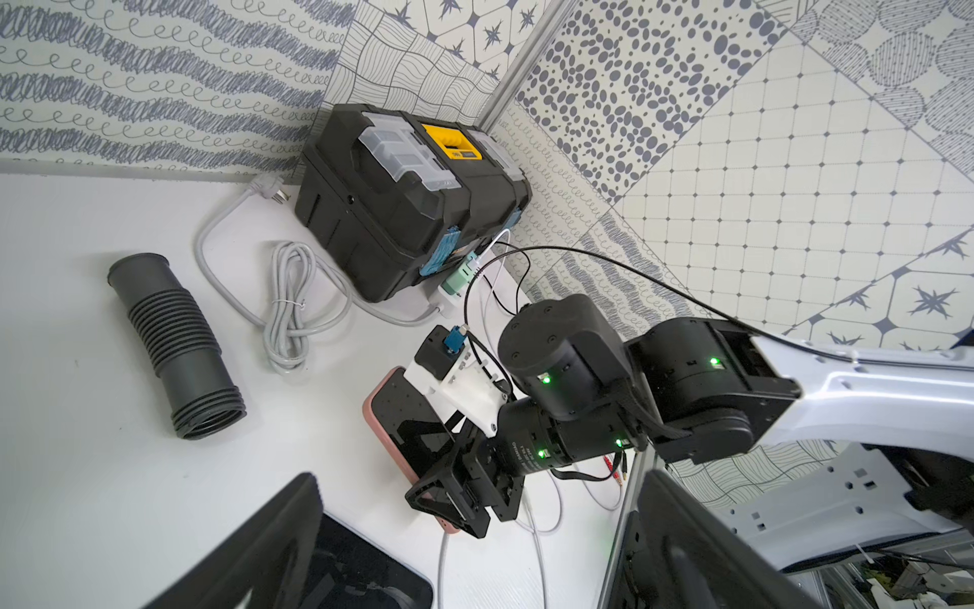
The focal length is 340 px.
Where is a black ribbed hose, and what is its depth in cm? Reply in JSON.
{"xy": [167, 318], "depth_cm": 29.1}
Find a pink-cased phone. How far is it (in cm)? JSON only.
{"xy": [367, 411], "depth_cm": 33.0}
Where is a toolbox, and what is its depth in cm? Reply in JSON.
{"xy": [414, 189], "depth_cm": 40.6}
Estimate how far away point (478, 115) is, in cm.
80.4
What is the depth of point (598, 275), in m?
0.750
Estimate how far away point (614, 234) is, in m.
0.716
